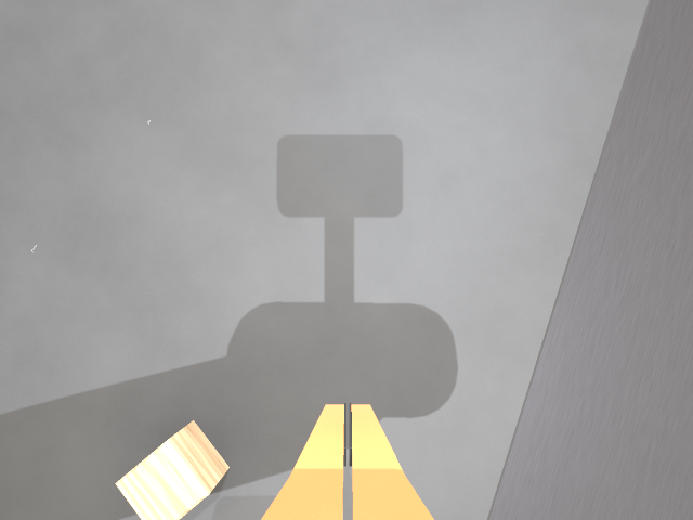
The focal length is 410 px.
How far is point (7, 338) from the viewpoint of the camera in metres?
0.222

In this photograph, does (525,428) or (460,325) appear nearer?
(460,325)

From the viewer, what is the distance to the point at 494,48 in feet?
0.733

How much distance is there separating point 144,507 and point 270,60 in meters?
0.230

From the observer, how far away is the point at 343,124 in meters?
0.224

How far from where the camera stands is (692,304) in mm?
839

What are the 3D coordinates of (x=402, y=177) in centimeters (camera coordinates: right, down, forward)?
(3.0, -4.4, 22.0)

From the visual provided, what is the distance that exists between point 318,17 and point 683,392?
99.9 cm

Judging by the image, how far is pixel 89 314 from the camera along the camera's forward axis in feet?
0.726

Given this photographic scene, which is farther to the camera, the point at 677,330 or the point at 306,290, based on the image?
the point at 677,330

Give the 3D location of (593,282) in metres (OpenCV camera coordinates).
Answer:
(0.511, 0.046, 0.851)

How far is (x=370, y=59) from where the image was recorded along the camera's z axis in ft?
0.741

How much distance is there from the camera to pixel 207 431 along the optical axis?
0.702 ft

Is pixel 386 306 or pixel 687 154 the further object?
pixel 687 154

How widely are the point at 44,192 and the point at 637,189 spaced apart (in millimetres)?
1008

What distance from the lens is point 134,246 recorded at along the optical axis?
0.732 ft

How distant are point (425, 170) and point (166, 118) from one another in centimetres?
14.5
